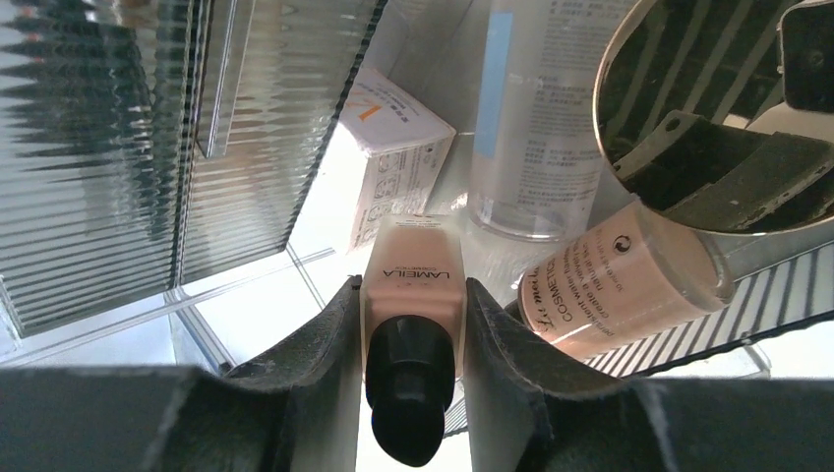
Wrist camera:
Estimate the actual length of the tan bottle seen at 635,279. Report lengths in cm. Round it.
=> 6 cm
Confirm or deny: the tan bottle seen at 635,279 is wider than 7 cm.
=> No
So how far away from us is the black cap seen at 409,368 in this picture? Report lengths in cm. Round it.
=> 11 cm
